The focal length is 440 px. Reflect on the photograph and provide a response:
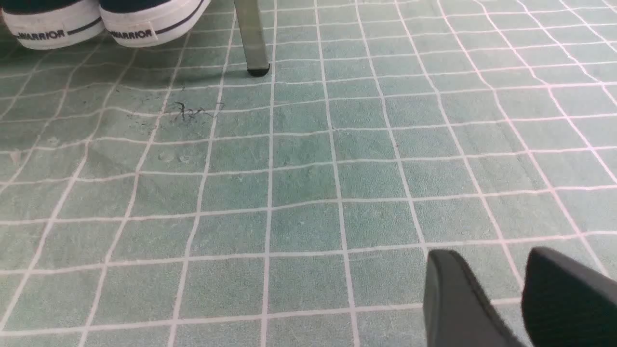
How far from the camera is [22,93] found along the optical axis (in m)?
0.42

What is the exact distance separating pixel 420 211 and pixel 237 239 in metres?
0.13

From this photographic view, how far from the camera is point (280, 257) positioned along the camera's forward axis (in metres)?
0.28

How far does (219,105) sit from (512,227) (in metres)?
0.26

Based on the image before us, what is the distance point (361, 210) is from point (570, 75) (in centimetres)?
28.4

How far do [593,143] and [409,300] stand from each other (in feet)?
0.74

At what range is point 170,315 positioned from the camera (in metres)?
0.25

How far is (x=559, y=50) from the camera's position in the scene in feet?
1.53

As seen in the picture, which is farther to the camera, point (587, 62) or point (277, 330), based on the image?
point (587, 62)

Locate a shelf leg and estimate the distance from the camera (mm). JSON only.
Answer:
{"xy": [250, 39], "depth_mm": 423}

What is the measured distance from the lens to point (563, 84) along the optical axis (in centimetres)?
42.3

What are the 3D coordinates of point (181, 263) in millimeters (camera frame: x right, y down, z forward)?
(-81, 56, 279)

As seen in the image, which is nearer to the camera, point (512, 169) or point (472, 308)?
point (472, 308)

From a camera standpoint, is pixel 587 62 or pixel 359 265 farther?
pixel 587 62

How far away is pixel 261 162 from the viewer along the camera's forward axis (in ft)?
1.12

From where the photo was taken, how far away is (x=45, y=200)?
1.048 ft

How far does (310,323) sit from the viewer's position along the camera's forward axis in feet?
0.81

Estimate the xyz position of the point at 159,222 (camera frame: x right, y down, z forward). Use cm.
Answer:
(-10.3, 3.2, 30.4)
